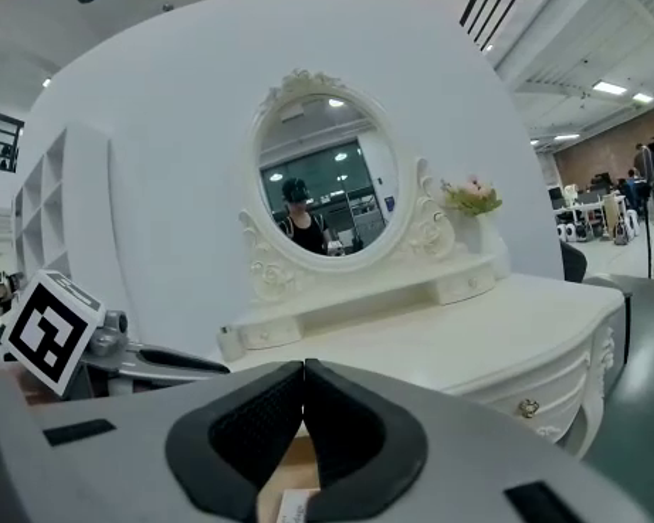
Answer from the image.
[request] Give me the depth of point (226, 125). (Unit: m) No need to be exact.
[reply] 0.66 metres
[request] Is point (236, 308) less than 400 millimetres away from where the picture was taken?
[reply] no
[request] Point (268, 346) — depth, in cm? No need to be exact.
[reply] 54 centimetres
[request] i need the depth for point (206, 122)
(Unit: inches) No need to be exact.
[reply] 26 inches
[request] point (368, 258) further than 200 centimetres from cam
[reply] no
